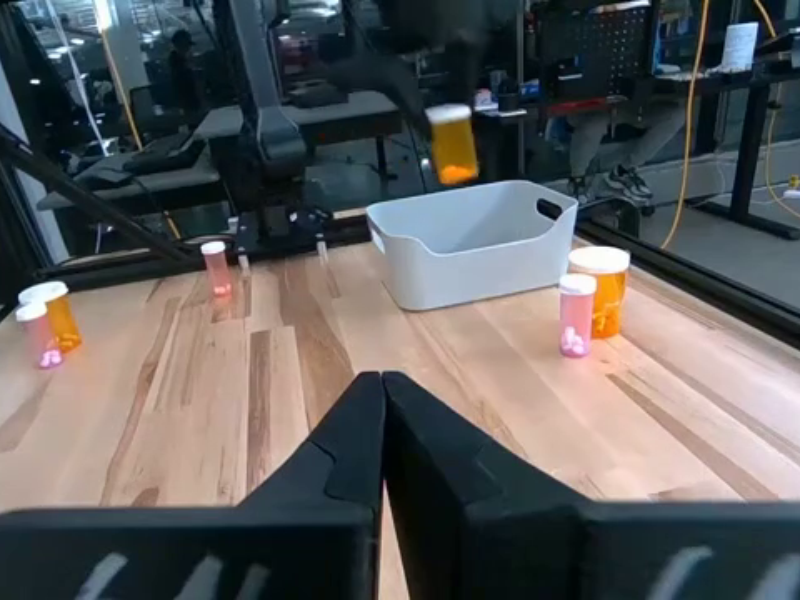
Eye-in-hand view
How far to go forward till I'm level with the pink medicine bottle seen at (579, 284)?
29.1 centimeters.
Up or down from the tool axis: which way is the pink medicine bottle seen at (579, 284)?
Down.
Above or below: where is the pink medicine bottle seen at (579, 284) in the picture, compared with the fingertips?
Above.
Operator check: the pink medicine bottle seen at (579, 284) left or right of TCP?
Right.
